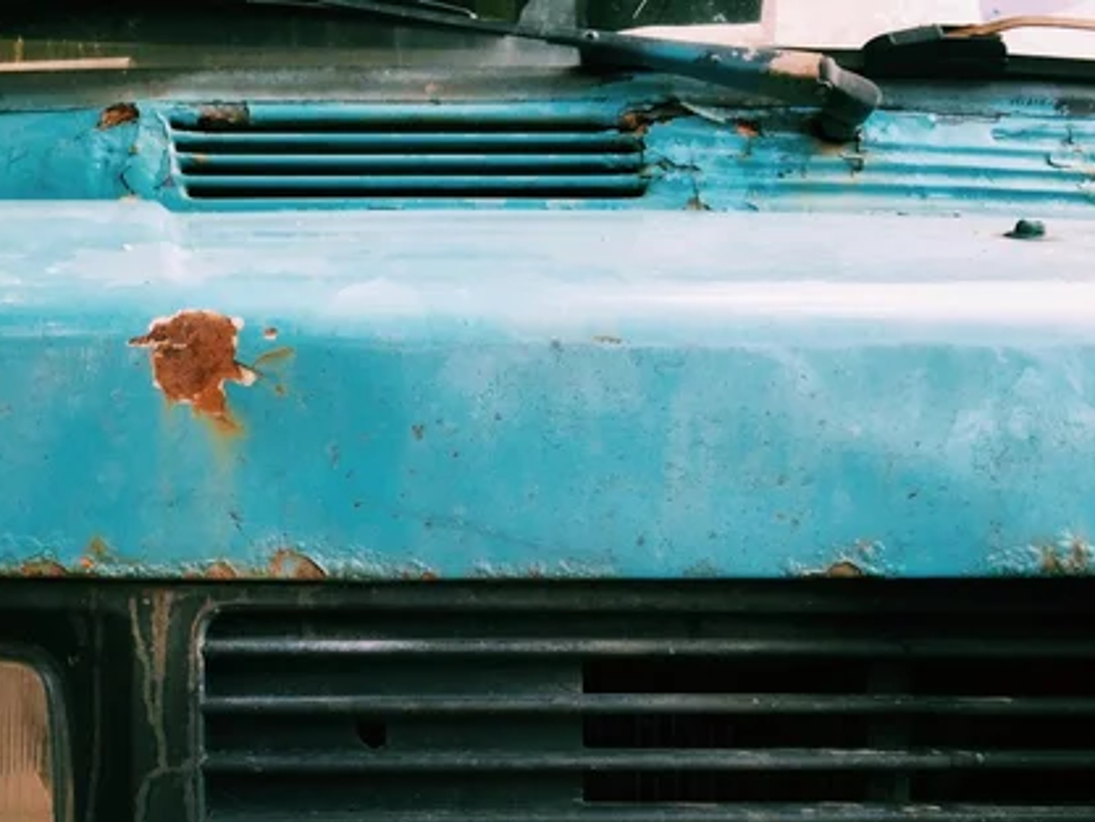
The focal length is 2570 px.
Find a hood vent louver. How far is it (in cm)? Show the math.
Pixel: (403, 156)
Opposite edges: (177, 156), (639, 156)
Size in the image = 639 - 177 = 462 px
Actual size: about 27.2 cm
Distance = focal length * actual size / size in the image = 2570 * 27.2 / 462 = 151.3 cm
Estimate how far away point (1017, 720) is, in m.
1.229
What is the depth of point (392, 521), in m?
1.142
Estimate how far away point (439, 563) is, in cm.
114.9
